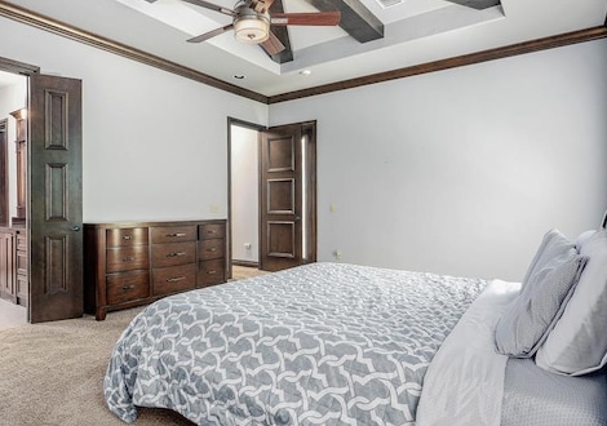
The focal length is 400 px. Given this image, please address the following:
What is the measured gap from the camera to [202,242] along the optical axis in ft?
15.0

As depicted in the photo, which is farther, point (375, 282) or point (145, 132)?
point (145, 132)

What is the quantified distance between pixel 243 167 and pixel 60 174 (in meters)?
3.80

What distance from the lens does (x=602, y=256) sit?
1251 millimetres

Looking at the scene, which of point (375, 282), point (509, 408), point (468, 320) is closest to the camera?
point (509, 408)

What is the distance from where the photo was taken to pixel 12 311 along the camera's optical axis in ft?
12.5

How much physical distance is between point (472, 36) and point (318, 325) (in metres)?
3.65

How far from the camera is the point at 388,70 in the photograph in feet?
16.5

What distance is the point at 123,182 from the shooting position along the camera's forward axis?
13.7 feet

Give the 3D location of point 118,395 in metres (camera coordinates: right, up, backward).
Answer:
(-0.93, -0.91, -1.93)

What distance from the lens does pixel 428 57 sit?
15.1ft

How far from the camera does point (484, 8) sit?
3.75 meters

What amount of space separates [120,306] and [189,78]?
9.47 ft

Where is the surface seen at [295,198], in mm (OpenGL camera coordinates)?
(-142, 226, -5889)

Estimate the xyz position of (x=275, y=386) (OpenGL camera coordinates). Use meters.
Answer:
(-0.11, -0.65, -1.50)

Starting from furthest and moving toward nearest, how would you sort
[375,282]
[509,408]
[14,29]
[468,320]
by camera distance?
[14,29], [375,282], [468,320], [509,408]

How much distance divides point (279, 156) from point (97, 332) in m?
3.65

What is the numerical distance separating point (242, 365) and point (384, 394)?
57cm

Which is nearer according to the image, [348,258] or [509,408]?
[509,408]

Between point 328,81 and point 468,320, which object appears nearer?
point 468,320

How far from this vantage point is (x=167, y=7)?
3.56 m

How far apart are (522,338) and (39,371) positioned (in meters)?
2.71

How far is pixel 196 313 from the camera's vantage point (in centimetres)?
186
